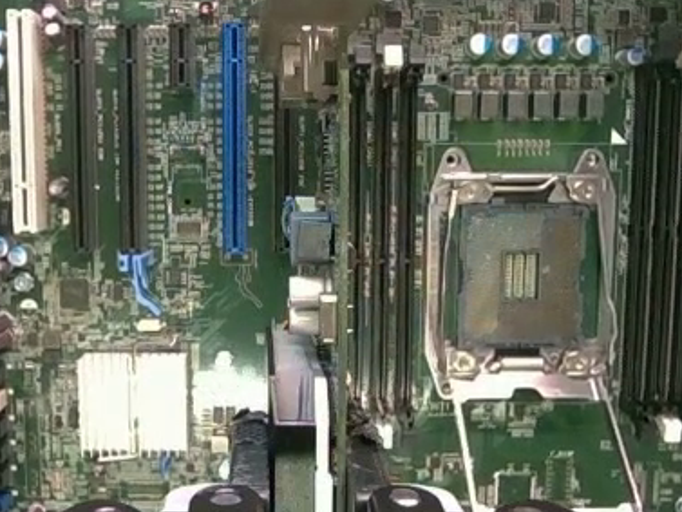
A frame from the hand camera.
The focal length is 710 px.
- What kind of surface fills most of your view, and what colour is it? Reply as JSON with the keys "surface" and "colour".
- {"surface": "computer motherboard", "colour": "green"}
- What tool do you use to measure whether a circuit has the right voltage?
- A multimeter
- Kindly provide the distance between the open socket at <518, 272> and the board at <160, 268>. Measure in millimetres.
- The real-world distance between the open socket at <518, 272> and the board at <160, 268> is approximately 146 millimeters.
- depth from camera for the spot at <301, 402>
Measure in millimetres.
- The spot at <301, 402> lies at roughly 140 millimeters from the camera.
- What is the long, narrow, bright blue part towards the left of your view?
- It is an expansion card slot.
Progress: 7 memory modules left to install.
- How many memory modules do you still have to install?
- 7 memory modules
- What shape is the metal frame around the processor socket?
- It is roughly rectangular, with an opening in the middle.
